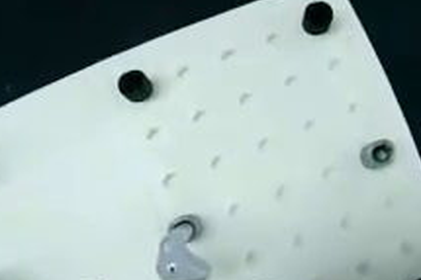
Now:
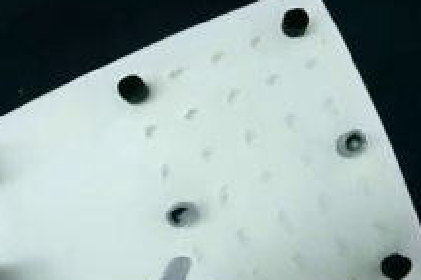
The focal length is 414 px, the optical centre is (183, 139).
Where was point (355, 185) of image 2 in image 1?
[380, 200]
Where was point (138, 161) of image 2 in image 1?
[137, 167]
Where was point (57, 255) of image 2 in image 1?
[45, 269]
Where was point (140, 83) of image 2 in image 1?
[143, 79]
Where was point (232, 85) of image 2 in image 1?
[245, 84]
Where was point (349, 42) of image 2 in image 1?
[375, 41]
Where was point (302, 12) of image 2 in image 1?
[325, 7]
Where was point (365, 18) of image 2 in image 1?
[391, 17]
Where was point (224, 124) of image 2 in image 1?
[235, 128]
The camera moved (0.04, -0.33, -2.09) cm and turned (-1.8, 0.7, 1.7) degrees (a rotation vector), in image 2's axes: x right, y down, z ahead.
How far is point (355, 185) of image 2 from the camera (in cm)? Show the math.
In image 1: (380, 200)
Lens distortion: too large to triangulate
Depth by eye ≈ 17.4 cm
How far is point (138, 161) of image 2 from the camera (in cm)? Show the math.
In image 1: (137, 167)
Lens distortion: small
With the camera's turn undone = (137, 167) rotated by (1.8, -0.7, -1.7) degrees = (133, 155)
Shift in y = 155 - 161 = -6 px, too small to triangulate
Depth by eye ≈ 18.9 cm
